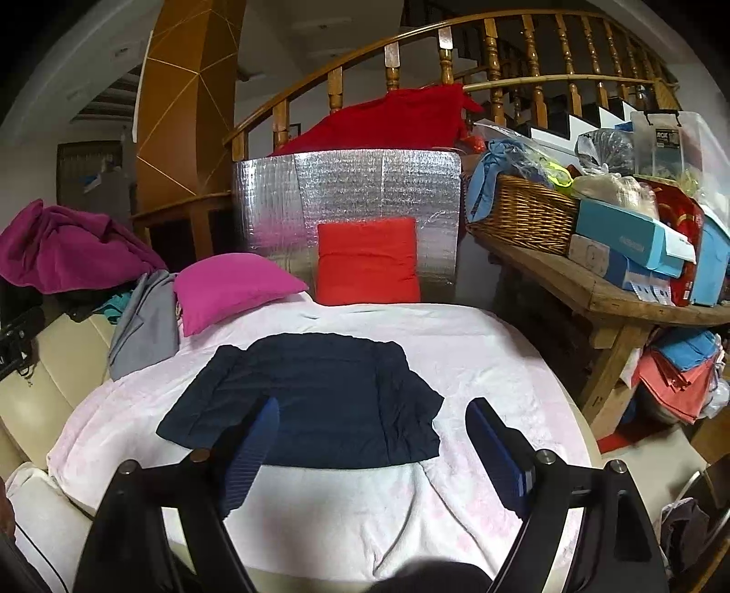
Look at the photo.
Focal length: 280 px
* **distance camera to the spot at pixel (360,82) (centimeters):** 305.6
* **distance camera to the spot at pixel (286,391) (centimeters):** 46.9
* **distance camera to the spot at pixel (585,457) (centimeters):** 36.0
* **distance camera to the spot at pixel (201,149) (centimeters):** 83.1
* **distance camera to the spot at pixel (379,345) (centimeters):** 61.4
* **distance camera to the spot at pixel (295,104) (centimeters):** 332.4
